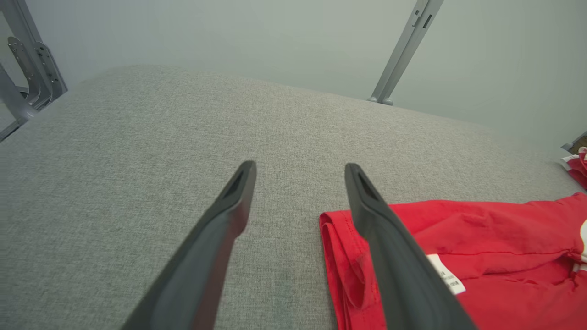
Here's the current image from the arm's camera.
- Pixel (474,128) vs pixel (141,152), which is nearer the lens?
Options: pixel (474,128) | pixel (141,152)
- pixel (141,152)
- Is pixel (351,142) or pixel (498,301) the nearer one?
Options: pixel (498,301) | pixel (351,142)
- pixel (498,301)
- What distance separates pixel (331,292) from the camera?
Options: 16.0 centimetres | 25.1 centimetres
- 16.0 centimetres
